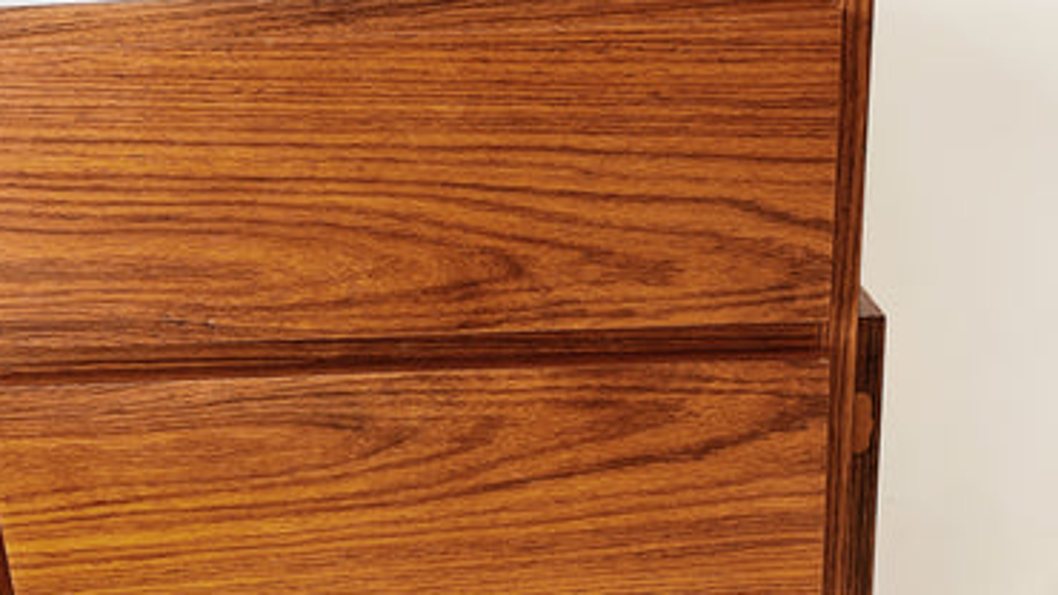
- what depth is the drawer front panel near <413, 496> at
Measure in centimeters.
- 126 centimetres
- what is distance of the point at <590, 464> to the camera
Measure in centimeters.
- 126 centimetres
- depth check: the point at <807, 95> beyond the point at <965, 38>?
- no
